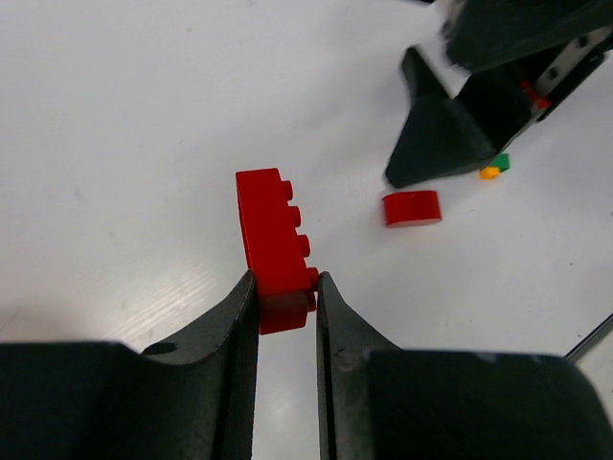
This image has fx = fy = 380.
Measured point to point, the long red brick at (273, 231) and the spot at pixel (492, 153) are 17 cm apart.
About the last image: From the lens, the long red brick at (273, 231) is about 15 cm away.
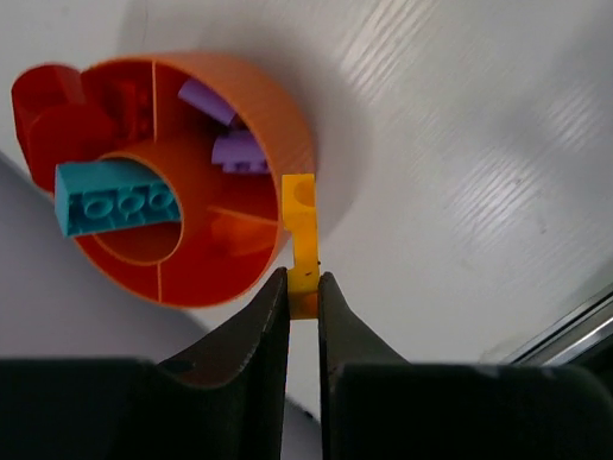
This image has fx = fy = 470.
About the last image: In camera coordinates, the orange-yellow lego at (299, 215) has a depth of 13 cm.
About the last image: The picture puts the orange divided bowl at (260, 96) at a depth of 26 cm.
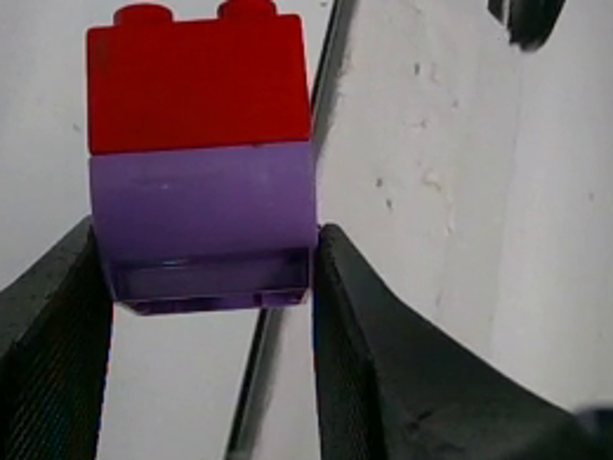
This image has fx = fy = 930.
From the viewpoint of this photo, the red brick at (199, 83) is 13 cm away.
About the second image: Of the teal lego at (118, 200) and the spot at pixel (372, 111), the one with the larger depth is the spot at pixel (372, 111).
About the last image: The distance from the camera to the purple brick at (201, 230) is 13 cm.
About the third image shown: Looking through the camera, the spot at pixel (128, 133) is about 13 cm away.
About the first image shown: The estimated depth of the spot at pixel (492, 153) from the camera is 24 cm.
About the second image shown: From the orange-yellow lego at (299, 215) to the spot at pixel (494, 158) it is 19 cm.
